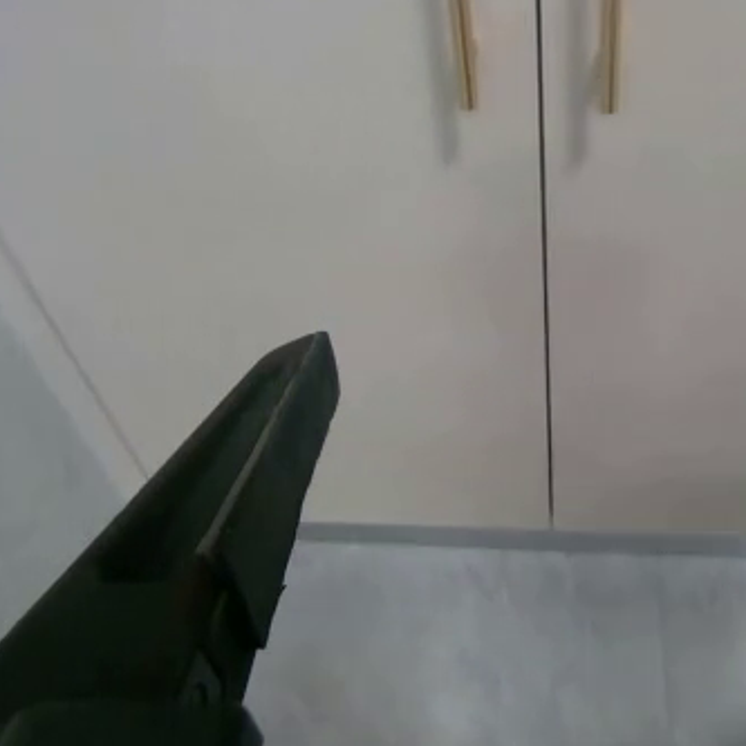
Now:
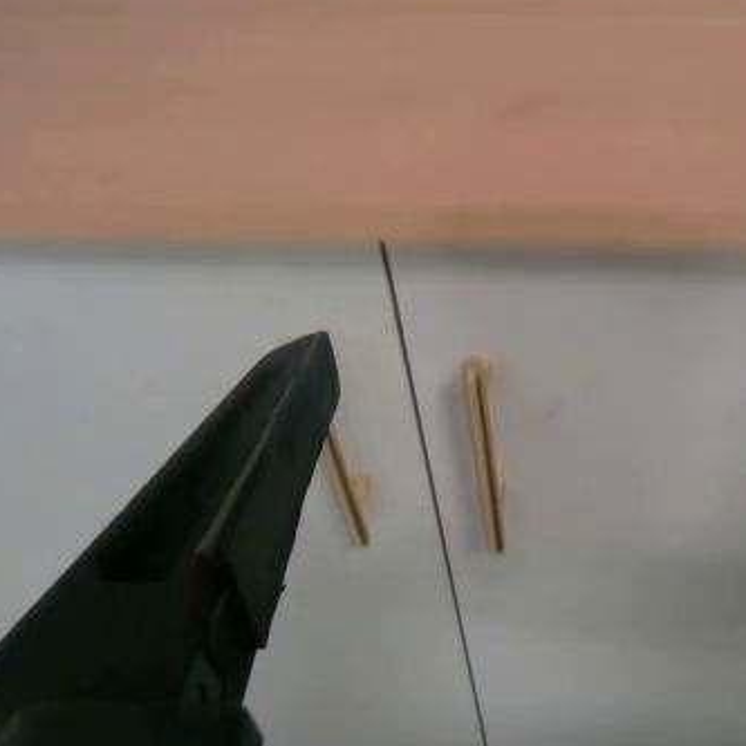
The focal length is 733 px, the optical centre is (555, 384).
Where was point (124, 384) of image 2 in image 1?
out of view
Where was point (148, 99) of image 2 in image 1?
out of view
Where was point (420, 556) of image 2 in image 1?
[519, 167]
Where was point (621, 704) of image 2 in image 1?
[695, 426]
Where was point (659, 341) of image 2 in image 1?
out of view
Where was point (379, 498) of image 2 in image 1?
[489, 67]
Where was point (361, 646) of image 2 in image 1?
[440, 329]
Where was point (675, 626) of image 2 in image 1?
out of view
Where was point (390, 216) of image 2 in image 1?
out of view
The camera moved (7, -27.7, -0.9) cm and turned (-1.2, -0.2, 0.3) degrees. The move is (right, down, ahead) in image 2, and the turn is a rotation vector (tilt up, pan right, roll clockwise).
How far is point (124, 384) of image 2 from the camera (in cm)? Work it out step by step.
Same point in image 1: out of view, so can't triangulate
Depth by eye ≈ 38.6 cm
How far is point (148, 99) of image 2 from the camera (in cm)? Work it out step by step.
Same point in image 1: out of view, so can't triangulate
Depth by eye ≈ 38.0 cm
